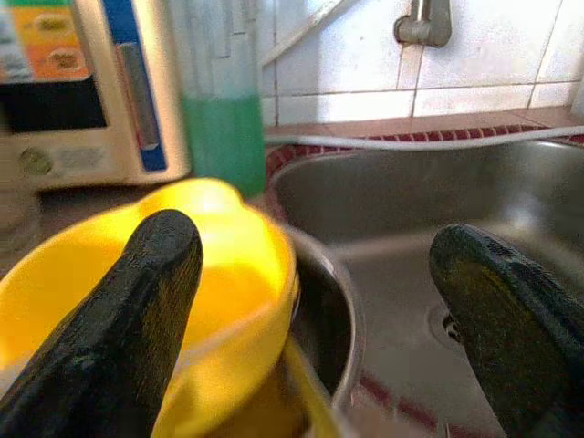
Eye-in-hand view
the surface at (174, 88) distance from viewpoint = 256mm
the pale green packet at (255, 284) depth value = Not in frame
